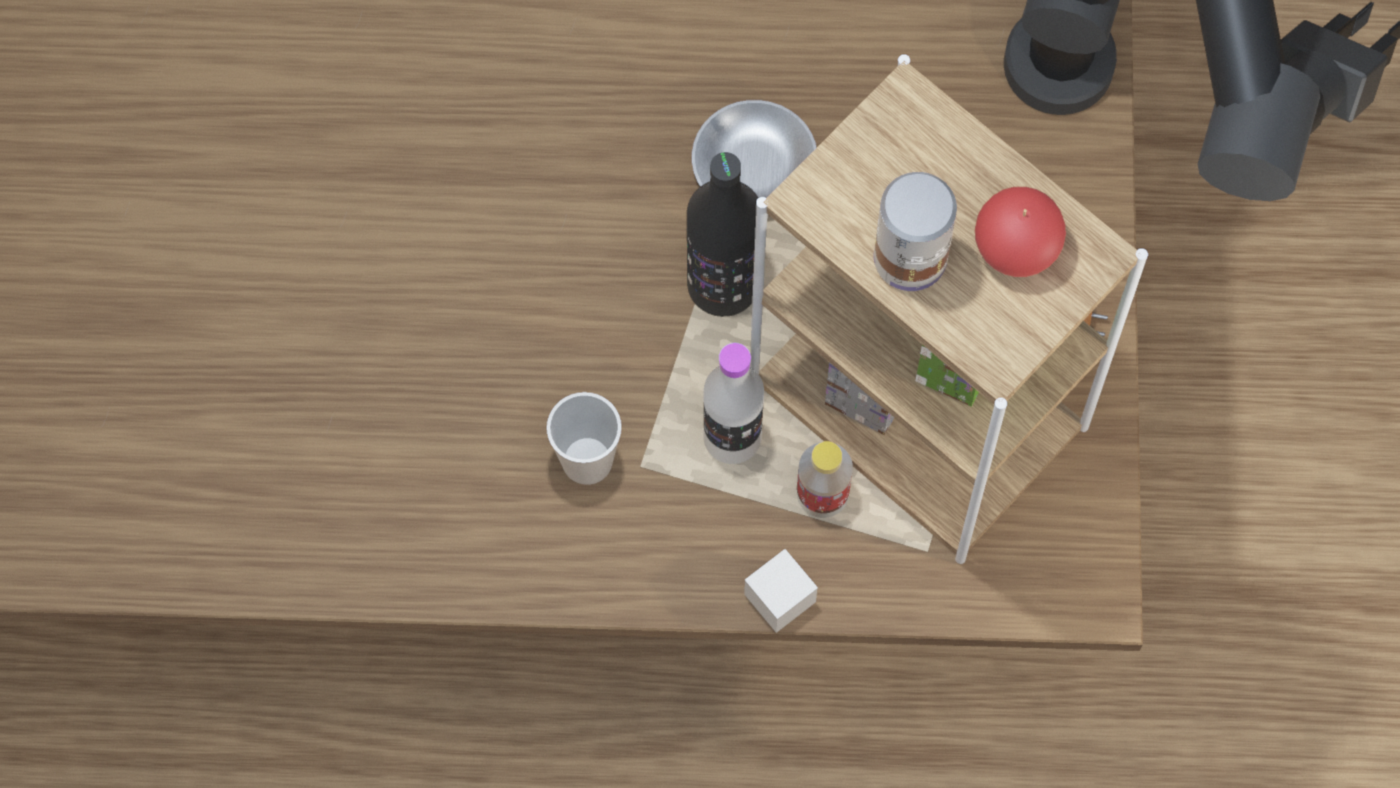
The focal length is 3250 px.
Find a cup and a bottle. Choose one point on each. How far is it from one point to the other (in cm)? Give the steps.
Cup: pixel (584, 436), depth ≈ 333.9 cm
Bottle: pixel (722, 240), depth ≈ 320.9 cm
Gap across the image ≈ 24.1 cm
Depth gap = 333.9 - 320.9 = 13.0 cm
Total distance = √(gap across the image² + depth gap²) = √(24.1² + 13.0²) = 27.4 cm
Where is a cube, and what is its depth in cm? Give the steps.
Position in the image: (780, 590)
Edge pixels: (761, 567), (799, 613)
Size in pixels = √((799 - 761)² + (613 - 567)²) = 60 px
Actual size ≈ 6.0 cm
Depth = focal length · actual size / size in pixels = 3250 · 6.0 / 60 = 325.0 cm
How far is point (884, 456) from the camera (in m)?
3.32
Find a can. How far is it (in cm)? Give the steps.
Position in the image: (914, 231)
Edge pixels: (877, 225), (951, 237)
Size in pixels = √((951 - 877)² + (237 - 225)²) = 75 px
Actual size ≈ 6.5 cm
Depth = focal length · actual size / size in pixels = 3250 · 6.5 / 75 = 281.7 cm
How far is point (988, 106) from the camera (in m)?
3.48
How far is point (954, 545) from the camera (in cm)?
329.0
